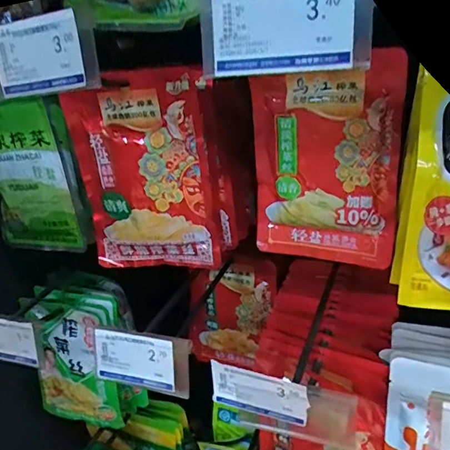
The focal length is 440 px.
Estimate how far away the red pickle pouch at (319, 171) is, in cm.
34.5
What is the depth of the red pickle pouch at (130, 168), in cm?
35.8
